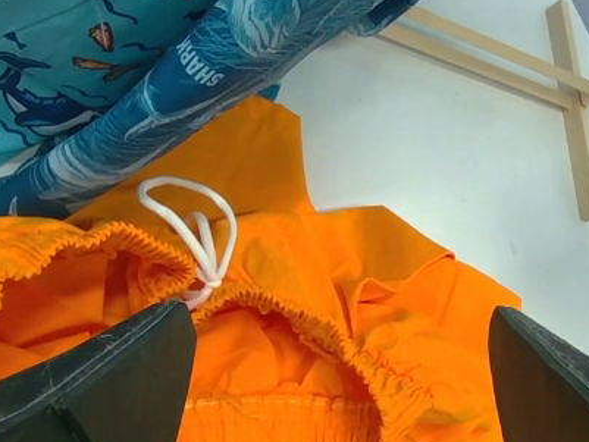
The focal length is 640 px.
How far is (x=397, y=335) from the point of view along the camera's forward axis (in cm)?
36.4

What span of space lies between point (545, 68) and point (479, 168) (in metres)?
0.13

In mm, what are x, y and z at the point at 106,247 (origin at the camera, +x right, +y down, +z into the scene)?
(-92, 13, 324)

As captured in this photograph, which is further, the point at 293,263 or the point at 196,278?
the point at 293,263

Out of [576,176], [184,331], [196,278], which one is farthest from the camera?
[576,176]

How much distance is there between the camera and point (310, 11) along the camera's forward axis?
0.23 meters

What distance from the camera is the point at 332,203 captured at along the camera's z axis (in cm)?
49.6

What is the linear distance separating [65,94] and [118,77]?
0.04 meters

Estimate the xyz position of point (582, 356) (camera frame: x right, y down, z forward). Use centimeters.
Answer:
(4.8, 2.2, 10.1)

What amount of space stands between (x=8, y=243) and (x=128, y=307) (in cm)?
10.8

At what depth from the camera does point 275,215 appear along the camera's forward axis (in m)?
0.42

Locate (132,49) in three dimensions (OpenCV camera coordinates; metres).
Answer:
(-0.070, -0.075, 0.289)

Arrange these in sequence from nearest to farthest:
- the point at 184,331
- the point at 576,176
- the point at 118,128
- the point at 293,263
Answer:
the point at 184,331
the point at 118,128
the point at 293,263
the point at 576,176

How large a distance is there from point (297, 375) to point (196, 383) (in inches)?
2.22

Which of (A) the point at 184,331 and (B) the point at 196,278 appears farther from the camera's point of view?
(B) the point at 196,278

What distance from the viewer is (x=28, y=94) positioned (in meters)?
0.34

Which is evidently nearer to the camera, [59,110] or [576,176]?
[59,110]

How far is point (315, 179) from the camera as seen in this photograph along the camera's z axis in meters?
0.50

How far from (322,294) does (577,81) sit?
0.43 m

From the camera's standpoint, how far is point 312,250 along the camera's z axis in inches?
16.07

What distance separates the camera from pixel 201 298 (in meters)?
0.34

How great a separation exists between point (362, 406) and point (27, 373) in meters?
0.28

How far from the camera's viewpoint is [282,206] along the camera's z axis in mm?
450
